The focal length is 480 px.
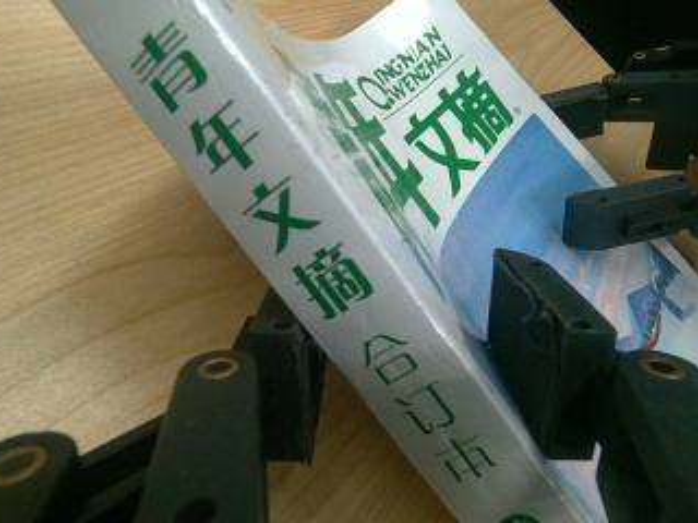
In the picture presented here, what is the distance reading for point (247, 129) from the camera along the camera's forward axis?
6.7 cm

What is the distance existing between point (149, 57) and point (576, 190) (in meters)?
0.187

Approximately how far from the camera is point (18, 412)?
0.095 meters

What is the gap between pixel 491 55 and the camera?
0.685 ft

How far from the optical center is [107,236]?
0.119 m

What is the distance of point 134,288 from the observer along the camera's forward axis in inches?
4.56

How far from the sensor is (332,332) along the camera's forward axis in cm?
7.4

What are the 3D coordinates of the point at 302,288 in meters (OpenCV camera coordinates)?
(-0.007, 0.004, 0.073)

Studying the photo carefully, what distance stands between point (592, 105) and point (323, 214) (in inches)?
7.85

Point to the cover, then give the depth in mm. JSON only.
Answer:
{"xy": [509, 186], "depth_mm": 182}

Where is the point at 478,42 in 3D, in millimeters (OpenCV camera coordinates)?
(58, -97, 208)

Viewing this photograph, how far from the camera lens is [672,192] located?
16.5 cm

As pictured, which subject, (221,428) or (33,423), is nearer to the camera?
(221,428)

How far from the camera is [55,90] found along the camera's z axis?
0.131 metres

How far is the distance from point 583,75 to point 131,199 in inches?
12.34

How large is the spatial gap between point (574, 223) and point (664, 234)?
0.032 meters

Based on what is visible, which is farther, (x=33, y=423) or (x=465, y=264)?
(x=465, y=264)

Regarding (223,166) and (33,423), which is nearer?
(223,166)
